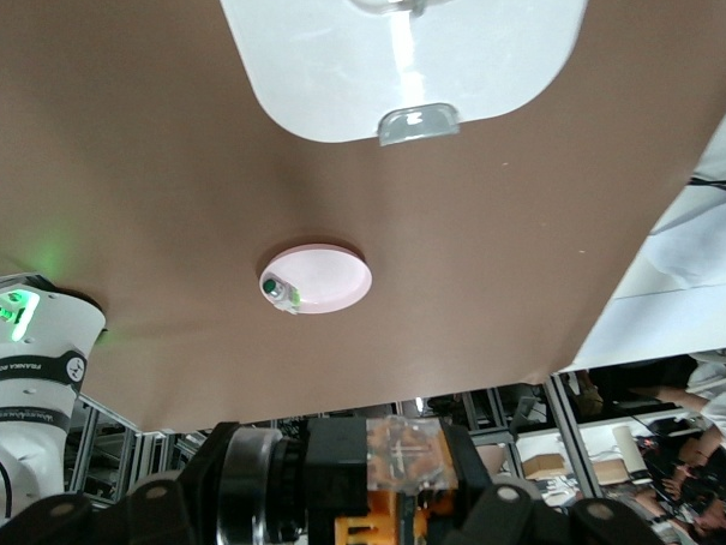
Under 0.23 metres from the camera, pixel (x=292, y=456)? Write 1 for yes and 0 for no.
1
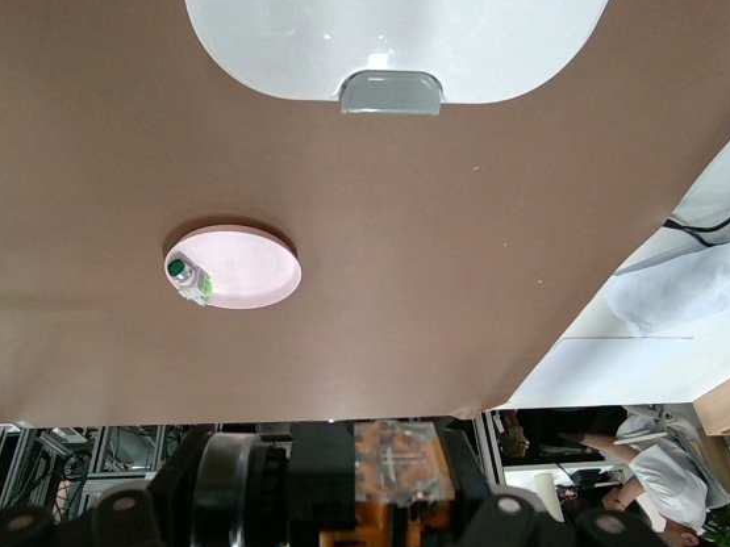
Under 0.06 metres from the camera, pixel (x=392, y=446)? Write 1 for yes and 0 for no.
0
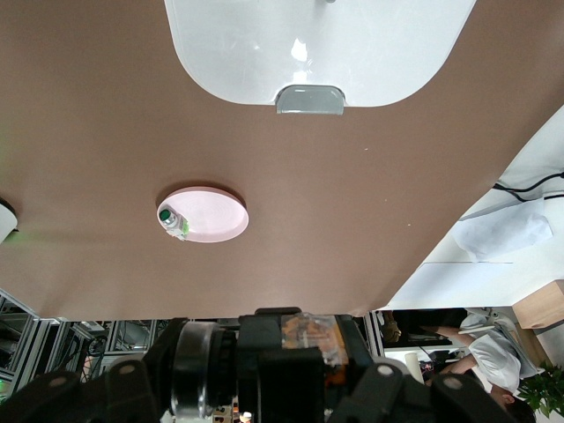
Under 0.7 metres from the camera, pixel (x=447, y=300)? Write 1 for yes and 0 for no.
0
